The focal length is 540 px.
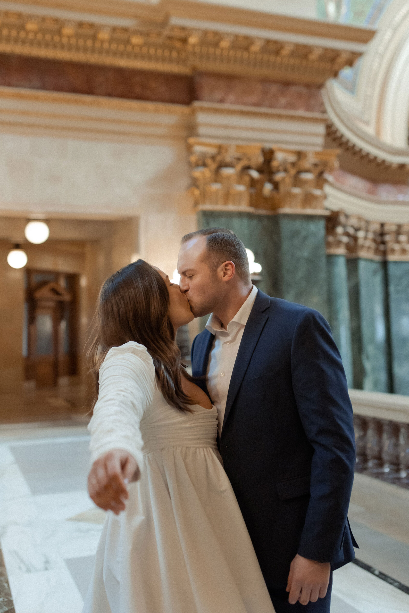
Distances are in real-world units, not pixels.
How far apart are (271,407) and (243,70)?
23.9ft

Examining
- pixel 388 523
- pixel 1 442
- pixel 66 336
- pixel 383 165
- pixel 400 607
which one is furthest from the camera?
pixel 66 336

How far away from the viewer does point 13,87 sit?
7182 mm

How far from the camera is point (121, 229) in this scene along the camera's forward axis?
899 cm

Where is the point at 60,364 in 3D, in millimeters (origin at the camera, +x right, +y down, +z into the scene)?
(-4614, 1861, 17295)

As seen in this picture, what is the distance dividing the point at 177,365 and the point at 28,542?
9.64 ft

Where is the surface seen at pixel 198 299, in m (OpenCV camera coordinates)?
(-0.02, -0.02, 2.00)

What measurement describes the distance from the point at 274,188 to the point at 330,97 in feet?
10.9

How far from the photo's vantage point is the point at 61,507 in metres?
4.78

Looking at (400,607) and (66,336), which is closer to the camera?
(400,607)

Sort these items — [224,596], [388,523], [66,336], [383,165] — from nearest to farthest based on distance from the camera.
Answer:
[224,596]
[388,523]
[383,165]
[66,336]

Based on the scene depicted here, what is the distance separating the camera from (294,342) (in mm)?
1781

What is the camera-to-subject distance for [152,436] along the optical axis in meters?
1.76

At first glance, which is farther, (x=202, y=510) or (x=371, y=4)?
(x=371, y=4)

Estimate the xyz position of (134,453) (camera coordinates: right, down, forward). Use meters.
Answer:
(-0.14, 0.29, 1.06)

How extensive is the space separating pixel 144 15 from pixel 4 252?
7.71 m

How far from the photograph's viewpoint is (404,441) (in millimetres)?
4433

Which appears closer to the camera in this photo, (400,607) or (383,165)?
(400,607)

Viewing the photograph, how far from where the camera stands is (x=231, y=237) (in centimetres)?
204

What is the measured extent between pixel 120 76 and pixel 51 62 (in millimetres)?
947

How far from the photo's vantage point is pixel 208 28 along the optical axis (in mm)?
7336

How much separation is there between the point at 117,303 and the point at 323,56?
7.67 meters

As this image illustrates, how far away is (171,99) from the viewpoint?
26.1ft
